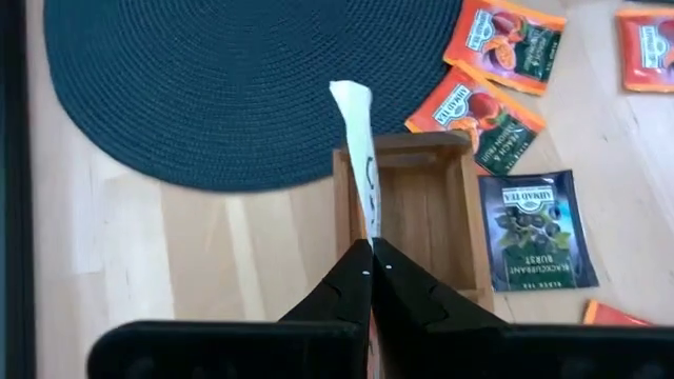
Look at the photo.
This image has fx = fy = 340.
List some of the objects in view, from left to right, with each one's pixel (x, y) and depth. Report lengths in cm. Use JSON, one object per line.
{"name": "dark round placemat", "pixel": [216, 95], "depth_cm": 26.4}
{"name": "wooden box", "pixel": [431, 206], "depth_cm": 22.5}
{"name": "dark blue tea packet", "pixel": [534, 231], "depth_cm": 21.8}

